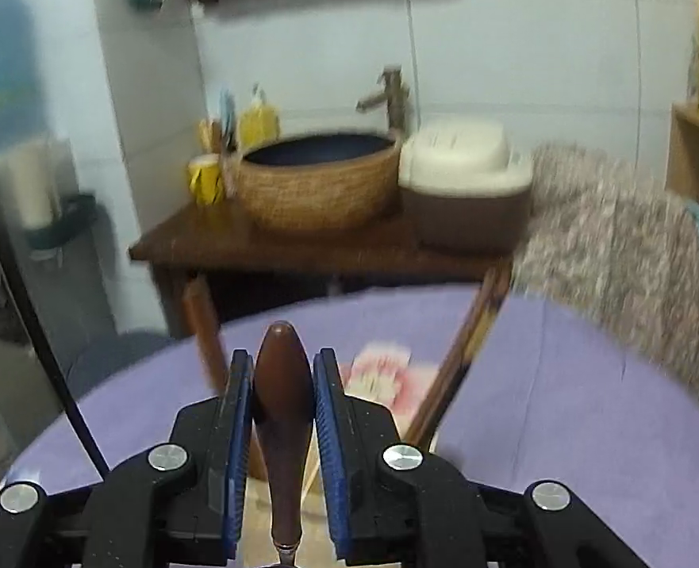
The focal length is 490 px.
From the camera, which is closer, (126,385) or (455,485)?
(455,485)

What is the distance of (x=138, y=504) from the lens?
0.066m

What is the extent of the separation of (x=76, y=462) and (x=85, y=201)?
686 millimetres

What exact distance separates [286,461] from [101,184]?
1.065 metres

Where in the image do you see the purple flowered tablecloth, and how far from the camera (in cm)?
[597,412], 46.3 cm

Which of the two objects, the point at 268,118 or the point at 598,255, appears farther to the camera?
the point at 268,118

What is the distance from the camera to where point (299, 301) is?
1251mm

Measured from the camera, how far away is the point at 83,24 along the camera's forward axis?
2.651ft

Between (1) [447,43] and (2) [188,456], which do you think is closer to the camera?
(2) [188,456]

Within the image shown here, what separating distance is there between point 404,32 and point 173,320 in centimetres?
91.2

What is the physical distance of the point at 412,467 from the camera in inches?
3.19

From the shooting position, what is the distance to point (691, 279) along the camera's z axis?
74.1 cm

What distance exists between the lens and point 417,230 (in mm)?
850

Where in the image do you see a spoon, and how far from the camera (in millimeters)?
(281, 419), 115 millimeters

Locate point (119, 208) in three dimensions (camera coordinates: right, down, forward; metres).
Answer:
(-0.521, -0.168, 1.013)

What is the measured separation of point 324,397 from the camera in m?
0.106

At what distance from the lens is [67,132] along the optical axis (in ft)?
3.098

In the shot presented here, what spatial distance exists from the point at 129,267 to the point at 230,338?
584 millimetres

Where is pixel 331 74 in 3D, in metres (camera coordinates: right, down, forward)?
(-0.037, -0.528, 1.160)
